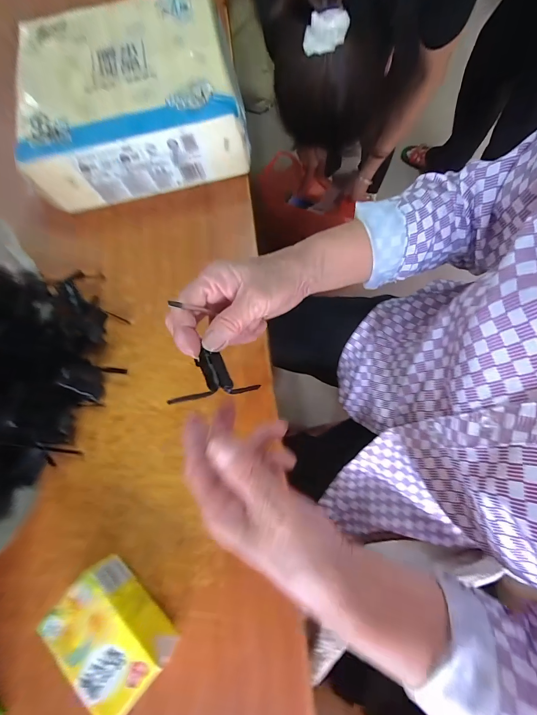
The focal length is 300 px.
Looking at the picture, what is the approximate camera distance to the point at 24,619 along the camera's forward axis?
332 mm

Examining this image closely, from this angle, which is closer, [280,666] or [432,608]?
[432,608]

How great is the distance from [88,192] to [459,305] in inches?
19.41

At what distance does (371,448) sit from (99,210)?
512 millimetres

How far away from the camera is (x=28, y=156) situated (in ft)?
1.29

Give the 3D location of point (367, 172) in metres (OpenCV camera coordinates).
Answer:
(0.237, -0.439, 0.678)

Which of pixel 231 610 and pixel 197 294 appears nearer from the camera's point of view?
pixel 197 294

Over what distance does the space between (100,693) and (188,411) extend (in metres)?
0.25

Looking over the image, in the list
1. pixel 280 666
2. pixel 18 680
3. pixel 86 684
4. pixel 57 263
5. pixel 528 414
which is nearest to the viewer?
pixel 528 414

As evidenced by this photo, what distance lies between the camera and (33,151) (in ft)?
1.29

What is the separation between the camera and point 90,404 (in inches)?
14.94

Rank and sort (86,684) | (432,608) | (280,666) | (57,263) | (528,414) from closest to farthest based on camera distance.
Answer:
1. (528,414)
2. (432,608)
3. (86,684)
4. (280,666)
5. (57,263)

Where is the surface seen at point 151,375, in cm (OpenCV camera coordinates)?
(-14.5, 2.3, 38.8)

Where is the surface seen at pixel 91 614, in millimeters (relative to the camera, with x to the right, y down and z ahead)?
(-158, 233, 287)

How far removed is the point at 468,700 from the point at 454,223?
0.37m

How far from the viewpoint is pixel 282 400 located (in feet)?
3.12

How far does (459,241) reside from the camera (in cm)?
29.6

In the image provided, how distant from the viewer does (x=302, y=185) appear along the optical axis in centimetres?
88.1

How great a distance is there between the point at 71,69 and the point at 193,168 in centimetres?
18.2

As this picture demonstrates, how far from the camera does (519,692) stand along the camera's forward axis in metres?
0.18

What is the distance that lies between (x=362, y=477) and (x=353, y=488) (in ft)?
0.07

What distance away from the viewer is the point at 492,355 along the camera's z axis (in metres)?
0.20

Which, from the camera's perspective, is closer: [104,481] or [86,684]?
[86,684]
